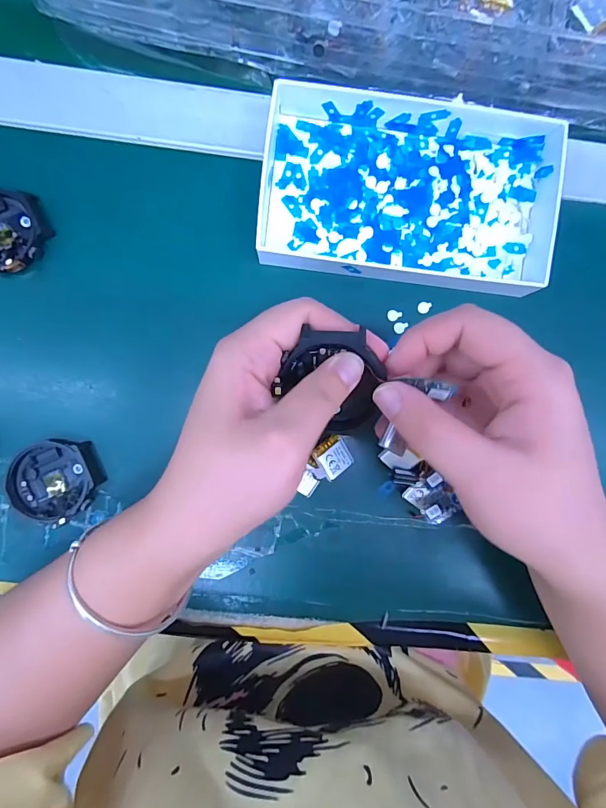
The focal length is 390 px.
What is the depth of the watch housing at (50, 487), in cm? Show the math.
Opposite edges: (5, 481), (106, 481)
Real size ≈ 6.2 cm
Apparent size = 106 - 5 = 101 px
Distance from the camera = focal length × real size / apparent size = 390 × 6.2 / 101 = 23.9 cm
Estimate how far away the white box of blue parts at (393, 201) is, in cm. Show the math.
Opposite edges: (262, 170), (560, 209)
Real size ≈ 18.4 cm
Apparent size = √((560 - 262)² + (209 - 170)²) = 301 px
Distance from the camera = focal length × real size / apparent size = 390 × 18.4 / 301 = 23.8 cm
